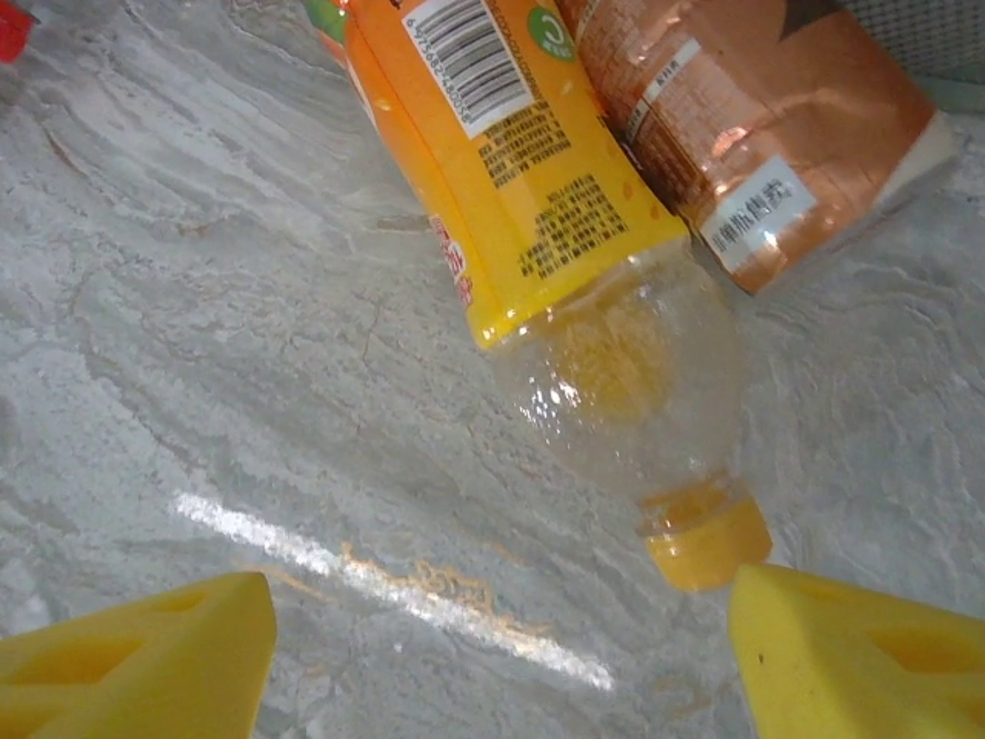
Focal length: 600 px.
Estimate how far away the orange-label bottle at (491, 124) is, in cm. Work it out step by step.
True size ≈ 5.2 cm
Opposite edges: (402, 171), (586, 75)
Size in the image = √((586 - 402)² + (171 - 75)²) = 208 px
Distance from the camera = focal length × true size / size in the image = 600 × 5.2 / 208 = 15.0 cm
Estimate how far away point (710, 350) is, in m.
0.15
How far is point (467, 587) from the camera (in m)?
0.20
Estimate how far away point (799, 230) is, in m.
0.13
